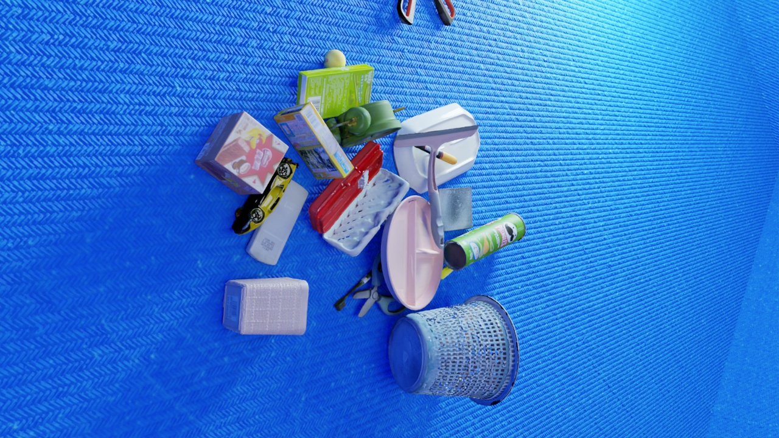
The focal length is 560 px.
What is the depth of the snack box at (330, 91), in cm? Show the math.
Edge pixels: (297, 96), (371, 88)
True span across the view ~ 13.5 cm
Apparent span = sqrt((371 - 297)**2 + (96 - 88)**2) = 74 px
Distance = focal length * true span / apparent span = 560 * 13.5 / 74 = 102.2 cm
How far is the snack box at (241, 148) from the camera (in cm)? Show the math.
Edge pixels: (212, 132), (274, 173)
True span across the view ~ 11.7 cm
Apparent span = sqrt((274 - 212)**2 + (173 - 132)**2) = 74 px
Distance = focal length * true span / apparent span = 560 * 11.7 / 74 = 88.5 cm
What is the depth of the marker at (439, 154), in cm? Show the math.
Edge pixels: (418, 145), (456, 163)
True span across the view ~ 8.8 cm
Apparent span = sqrt((456 - 418)**2 + (163 - 145)**2) = 42 px
Distance = focal length * true span / apparent span = 560 * 8.8 / 42 = 117.3 cm
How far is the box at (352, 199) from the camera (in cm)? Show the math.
Edge pixels: (382, 151), (312, 227)
True span across the view ~ 19.1 cm
Apparent span = sqrt((382 - 312)**2 + (227 - 151)**2) = 103 px
Distance = focal length * true span / apparent span = 560 * 19.1 / 103 = 103.8 cm
